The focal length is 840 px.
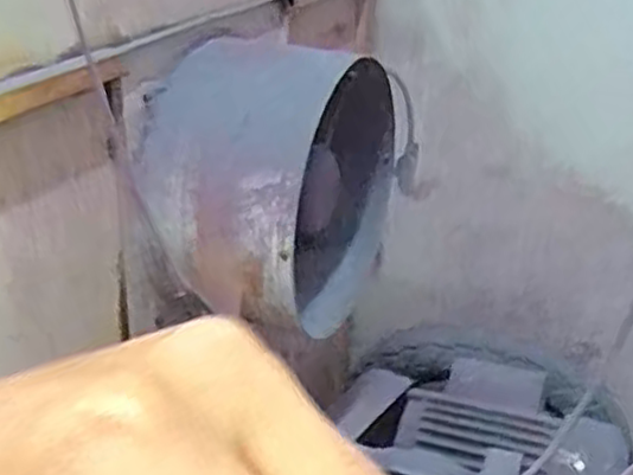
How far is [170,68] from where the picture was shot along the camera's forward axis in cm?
80.1

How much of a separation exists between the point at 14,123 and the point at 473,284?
102.7cm

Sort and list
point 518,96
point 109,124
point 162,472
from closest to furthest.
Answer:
1. point 162,472
2. point 109,124
3. point 518,96

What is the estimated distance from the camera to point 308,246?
1.019 meters

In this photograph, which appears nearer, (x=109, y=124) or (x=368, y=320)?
(x=109, y=124)

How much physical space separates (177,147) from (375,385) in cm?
54.4

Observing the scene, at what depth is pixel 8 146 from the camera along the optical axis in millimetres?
625

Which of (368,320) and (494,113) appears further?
(368,320)

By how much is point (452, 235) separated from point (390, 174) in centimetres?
49.5

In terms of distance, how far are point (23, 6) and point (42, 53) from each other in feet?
0.137

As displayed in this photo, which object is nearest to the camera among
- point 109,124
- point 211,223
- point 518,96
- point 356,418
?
point 109,124

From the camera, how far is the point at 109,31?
708 millimetres

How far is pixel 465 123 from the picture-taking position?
4.602 feet

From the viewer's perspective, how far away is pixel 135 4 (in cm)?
74.5

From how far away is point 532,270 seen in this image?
1.462 meters

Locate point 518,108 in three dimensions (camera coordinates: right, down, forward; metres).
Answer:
(0.338, -0.216, 1.387)

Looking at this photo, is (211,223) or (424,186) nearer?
(211,223)

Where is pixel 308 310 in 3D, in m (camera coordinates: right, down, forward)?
(-0.009, 0.082, 0.937)

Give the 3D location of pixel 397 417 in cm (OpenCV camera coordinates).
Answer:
(11.5, 25.6, 118.9)

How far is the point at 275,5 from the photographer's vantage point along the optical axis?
3.152ft

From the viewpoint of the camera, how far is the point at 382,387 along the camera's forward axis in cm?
118.9

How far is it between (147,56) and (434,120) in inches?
28.83

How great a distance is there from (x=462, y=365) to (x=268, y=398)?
1.225 meters
